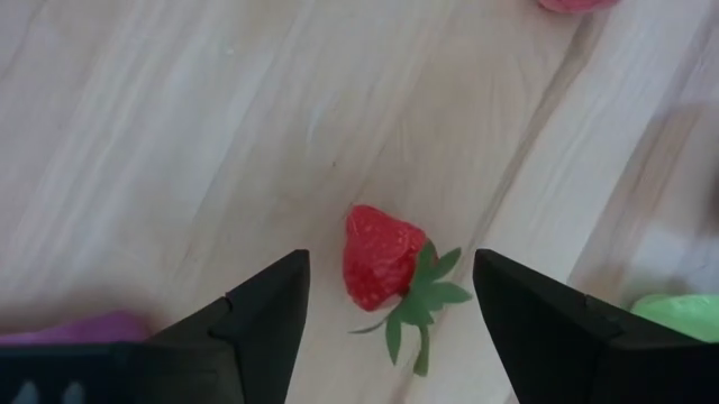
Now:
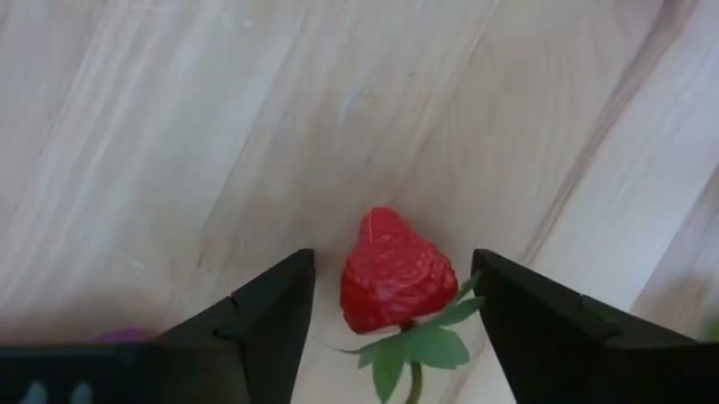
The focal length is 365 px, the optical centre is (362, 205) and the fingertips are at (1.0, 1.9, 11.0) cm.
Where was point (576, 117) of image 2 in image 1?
[508, 128]
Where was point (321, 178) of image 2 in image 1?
[296, 179]
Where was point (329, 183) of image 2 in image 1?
[303, 182]
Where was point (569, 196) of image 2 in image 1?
[505, 194]
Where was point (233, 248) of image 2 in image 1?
[218, 240]
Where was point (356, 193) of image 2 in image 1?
[326, 191]
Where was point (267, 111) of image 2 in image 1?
[248, 123]
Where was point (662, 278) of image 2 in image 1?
[586, 263]
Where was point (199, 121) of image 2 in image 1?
[188, 132]
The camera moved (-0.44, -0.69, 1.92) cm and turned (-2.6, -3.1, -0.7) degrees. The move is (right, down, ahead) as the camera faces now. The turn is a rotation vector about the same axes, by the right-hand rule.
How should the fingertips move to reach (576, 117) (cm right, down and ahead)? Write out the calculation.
Same point in image 1: (508, 128)
Lens distortion: small
With the camera's turn undone = (508, 128) rotated by (2.6, 3.1, 0.7) degrees = (534, 110)
Parallax in x = 534 - 576 = -42 px
Pixels from centre = 534 - 362 = 172 px
Depth = (focal length * move right - pixels from centre * move ahead) / parallax = (365 * (-0.44) - 172 * 1.92) / (-42) = (-160.6 - 330.24) / (-42) = -490.84 / (-42) = 11.7 cm
Right of the camera ~ 7.0 cm
Down from the camera ~ -2.9 cm
From the fingertips = (right, down, depth) - fingertips = (7.0, -2.9, 11.7) - (1.0, 1.9, 11.0) = (6.0, -4.8, 0.7) cm
Between the fingers? no
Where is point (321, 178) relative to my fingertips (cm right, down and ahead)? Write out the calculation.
Same point in image 1: (296, 179)
Lens distortion: small
With the camera's turn undone = (296, 179) rotated by (2.6, 3.1, 0.7) degrees = (316, 162)
Parallax in y = 162 - 178 = -16 px
Pixels from centre = 162 - 205 = -43 px
Depth = (focal length * move down - pixels from centre * move ahead) / parallax = (365 * (-0.69) - (-43) * 1.92) / (-16) = (-251.85 - (-82.56)) / (-16) = -169.29 / (-16) = 10.6 cm
Right of the camera = (x - centre x) * depth / focal length = (321 - 362) * 10.6 / 365 = -1.2 cm
Down from the camera = (y - centre y) * depth / focal length = (178 - 205) * 10.6 / 365 = -0.8 cm
From the fingertips = (right, down, depth) - fingertips = (-1.2, -0.8, 10.6) - (1.0, 1.9, 11.0) = (-2.2, -2.7, -0.4) cm
Between the fingers? no
